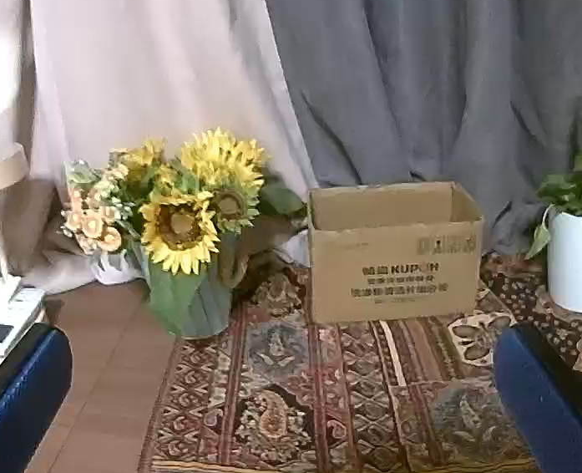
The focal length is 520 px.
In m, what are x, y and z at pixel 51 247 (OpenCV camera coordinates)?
(-0.437, 0.029, 0.870)

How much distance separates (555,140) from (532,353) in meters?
0.741

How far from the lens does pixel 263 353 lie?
0.664 meters

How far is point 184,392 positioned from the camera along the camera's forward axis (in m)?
0.598

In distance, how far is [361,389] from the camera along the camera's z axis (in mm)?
586

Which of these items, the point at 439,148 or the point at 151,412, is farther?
the point at 439,148

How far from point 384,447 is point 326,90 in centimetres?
48.0

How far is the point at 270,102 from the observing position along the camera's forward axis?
2.410 feet

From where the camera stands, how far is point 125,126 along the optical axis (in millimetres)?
713

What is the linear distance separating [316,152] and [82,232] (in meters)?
0.404

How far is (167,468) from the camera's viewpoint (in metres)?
0.484

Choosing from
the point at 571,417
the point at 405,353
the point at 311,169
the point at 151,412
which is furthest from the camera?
the point at 311,169

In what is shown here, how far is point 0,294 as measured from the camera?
71.2 cm

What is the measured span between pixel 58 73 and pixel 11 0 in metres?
0.147

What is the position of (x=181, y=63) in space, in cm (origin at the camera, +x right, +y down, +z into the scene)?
(-15.8, -24.7, 69.6)

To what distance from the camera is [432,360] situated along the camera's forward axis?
62.3 centimetres

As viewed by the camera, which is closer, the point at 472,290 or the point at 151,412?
the point at 151,412

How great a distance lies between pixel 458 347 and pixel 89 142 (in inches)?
23.37

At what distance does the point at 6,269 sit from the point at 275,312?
18.06 inches

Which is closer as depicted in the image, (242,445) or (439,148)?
(242,445)

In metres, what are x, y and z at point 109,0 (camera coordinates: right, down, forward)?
(-0.258, -0.328, 0.638)

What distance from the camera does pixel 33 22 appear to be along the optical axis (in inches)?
25.63

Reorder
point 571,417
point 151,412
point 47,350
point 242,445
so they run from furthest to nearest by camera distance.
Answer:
point 151,412 > point 242,445 > point 47,350 > point 571,417
